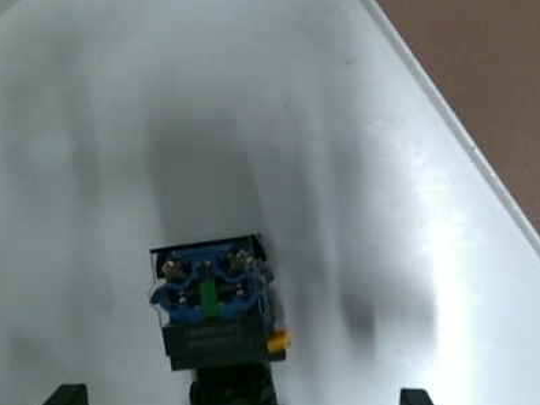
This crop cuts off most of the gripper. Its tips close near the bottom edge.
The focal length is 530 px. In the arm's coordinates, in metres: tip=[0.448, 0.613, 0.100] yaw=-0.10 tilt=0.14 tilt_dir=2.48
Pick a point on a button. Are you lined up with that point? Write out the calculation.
Button: pixel (219, 350)
Spot straight below the gripper: (250, 398)
Error right in the image ≈ -0.010 m
Error up in the image ≈ 0.015 m
Image right, in the arm's axes = (cos(yaw), sin(yaw)) = (cos(-0.10), sin(-0.10)) = (0.995, -0.100)
Image up, in the arm's axes = (-sin(yaw), cos(yaw)) = (0.100, 0.995)
Move = error right * image right + error up * image up = -0.010 * (0.995, -0.100) + 0.015 * (0.100, 0.995) = (-0.008, 0.016) m
Target = tip + move = (0.448, 0.613) + (-0.008, 0.016) = (0.440, 0.629) m
Distance to move = sqrt((-0.008)^2 + 0.016^2) = 0.018 m
Lined up (within 0.02 m)? 0.018 < 0.02, so yes
